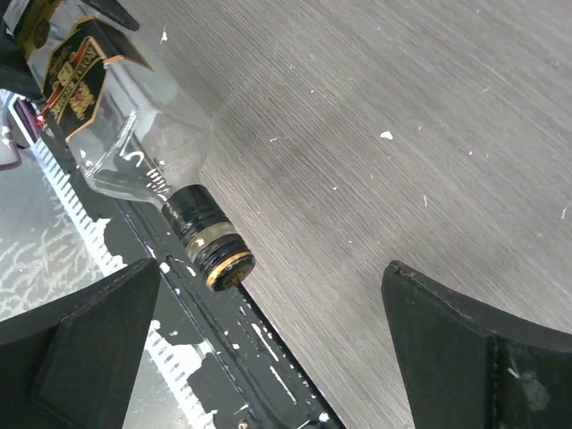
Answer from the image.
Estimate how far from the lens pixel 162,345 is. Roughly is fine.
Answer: Around 40 cm.
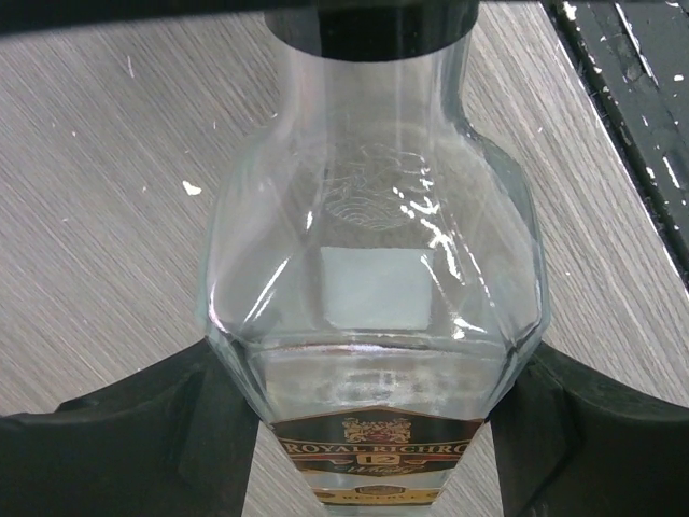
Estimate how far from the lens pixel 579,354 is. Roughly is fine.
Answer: Around 25 cm.
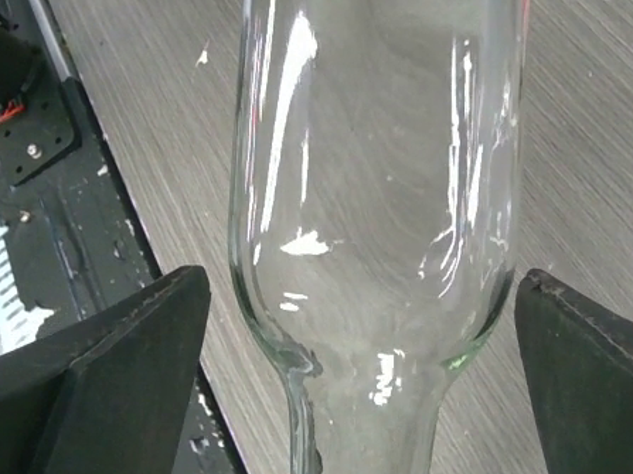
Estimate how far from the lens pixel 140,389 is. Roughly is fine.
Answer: Around 11 cm.
